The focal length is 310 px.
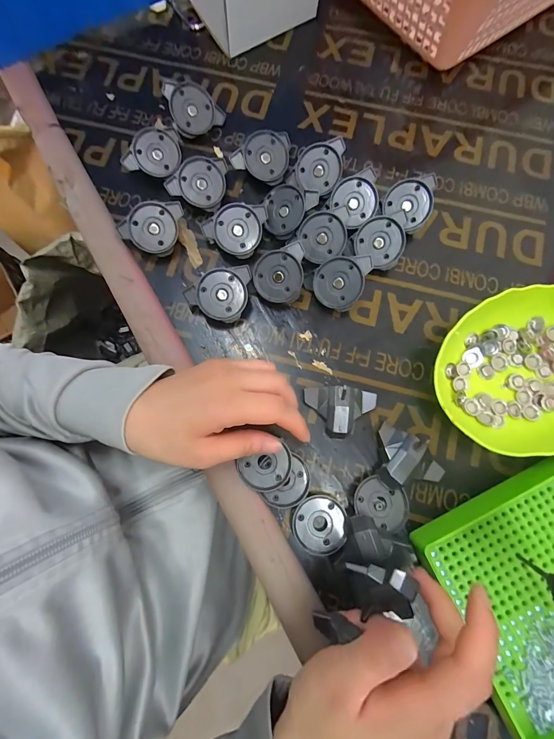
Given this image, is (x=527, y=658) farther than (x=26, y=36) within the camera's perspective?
No

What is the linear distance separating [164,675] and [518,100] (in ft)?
2.114

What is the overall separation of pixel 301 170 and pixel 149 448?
0.279 metres

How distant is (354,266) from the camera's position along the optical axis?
265 mm

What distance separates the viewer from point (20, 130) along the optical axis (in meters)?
0.545

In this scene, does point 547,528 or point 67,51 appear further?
point 67,51

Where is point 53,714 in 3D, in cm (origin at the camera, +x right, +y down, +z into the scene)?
(-10.5, 16.2, 14.7)

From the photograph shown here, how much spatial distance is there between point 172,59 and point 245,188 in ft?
0.599

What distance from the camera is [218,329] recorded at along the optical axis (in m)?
0.283

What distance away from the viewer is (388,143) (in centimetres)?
32.7

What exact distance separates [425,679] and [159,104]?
0.500 metres

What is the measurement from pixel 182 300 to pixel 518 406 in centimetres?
30.3

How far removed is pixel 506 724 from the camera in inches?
8.45

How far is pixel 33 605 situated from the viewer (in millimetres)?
151

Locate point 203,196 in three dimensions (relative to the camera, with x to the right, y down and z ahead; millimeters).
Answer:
(-69, -162, 294)

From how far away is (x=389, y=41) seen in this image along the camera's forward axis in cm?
35.4

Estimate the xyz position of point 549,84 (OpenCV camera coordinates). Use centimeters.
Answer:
(29.2, -30.5, 33.6)

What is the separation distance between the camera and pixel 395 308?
11.25 inches

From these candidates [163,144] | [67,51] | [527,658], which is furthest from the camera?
[67,51]

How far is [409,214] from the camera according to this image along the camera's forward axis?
0.285 m

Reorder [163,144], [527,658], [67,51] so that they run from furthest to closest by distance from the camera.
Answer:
[67,51] > [163,144] > [527,658]

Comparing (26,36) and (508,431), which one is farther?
(26,36)

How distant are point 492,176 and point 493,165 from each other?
1.3cm
